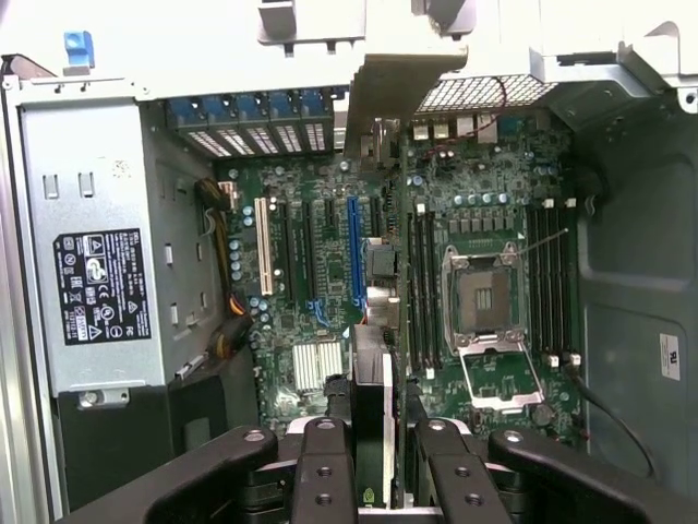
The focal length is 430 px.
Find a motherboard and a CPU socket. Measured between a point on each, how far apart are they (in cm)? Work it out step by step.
Motherboard: pixel (488, 240), depth ≈ 39.6 cm
CPU socket: pixel (483, 295), depth ≈ 39.7 cm
Difference in the image plane ≈ 5.1 cm
Depth difference = 39.7 - 39.6 = 0.1 cm
Total distance = sqrt(difference in the image plane^2 + depth difference^2) = sqrt(5.1^2 + 0.1^2) = 5.1 cm
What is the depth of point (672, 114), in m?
0.270
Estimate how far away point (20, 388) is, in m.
0.390
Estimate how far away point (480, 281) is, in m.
0.396
